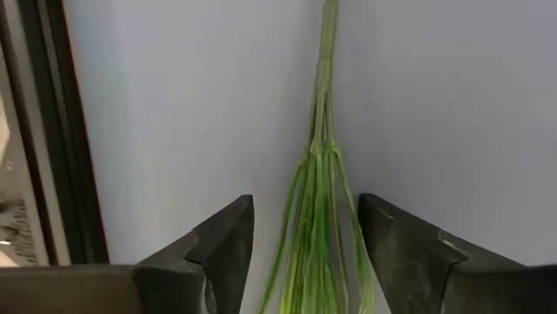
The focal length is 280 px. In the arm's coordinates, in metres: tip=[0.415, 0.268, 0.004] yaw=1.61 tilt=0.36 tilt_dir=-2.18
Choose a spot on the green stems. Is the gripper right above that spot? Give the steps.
Green stems: pixel (318, 219)
Where the gripper would land: (307, 208)
Error right in the picture ≈ 0.005 m
Error up in the picture ≈ -0.002 m
Picture right, in the arm's axes = (cos(yaw), sin(yaw)) = (cos(1.61), sin(1.61)) = (-0.039, 0.999)
Picture up, in the arm's axes = (-sin(yaw), cos(yaw)) = (-0.999, -0.039)
Move = error right * picture right + error up * picture up = 0.005 * (-0.039, 0.999) + (-0.002) * (-0.999, -0.039) = (0.002, 0.005) m
Goal = tip + move = (0.415, 0.268) + (0.002, 0.005) = (0.417, 0.273) m
Distance to move = sqrt(0.002^2 + 0.005^2) = 0.005 m
Lined up (within 0.02 m)? 0.005 < 0.02, so yes
